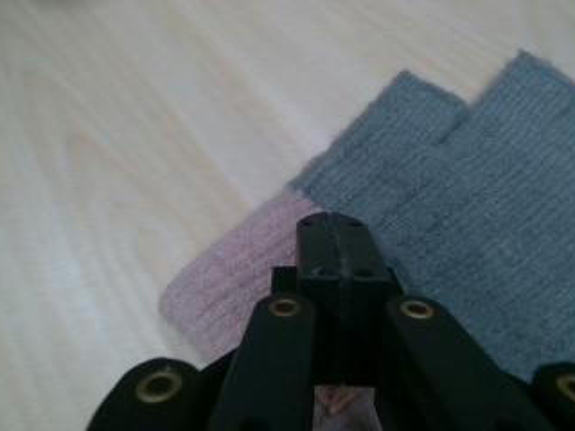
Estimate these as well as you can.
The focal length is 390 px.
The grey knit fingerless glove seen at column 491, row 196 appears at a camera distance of 4.4 in.
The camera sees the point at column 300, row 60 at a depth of 6.2 in.
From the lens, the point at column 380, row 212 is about 4.5 in away.
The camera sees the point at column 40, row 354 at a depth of 4.8 in.
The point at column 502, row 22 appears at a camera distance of 6.2 in.
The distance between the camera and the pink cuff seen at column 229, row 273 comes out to 4.2 in.
